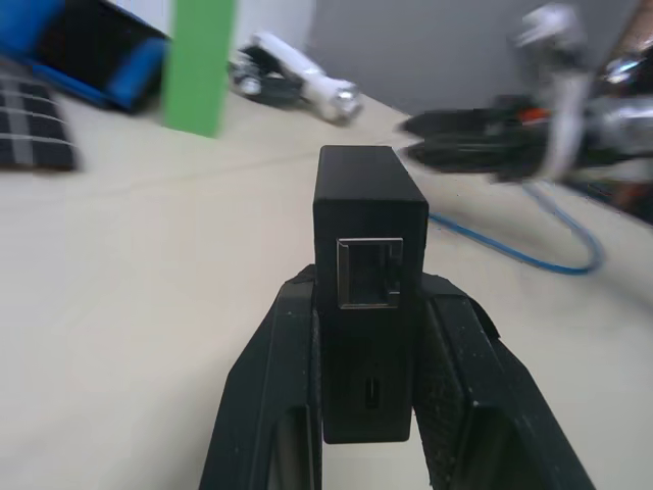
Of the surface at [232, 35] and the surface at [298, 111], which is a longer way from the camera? surface at [298, 111]
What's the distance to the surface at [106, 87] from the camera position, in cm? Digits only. 35.6
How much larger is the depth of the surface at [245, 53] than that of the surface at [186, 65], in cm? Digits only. 18.6
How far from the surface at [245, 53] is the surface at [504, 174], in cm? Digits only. 38.5
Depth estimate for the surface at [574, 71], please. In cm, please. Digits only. 26.7
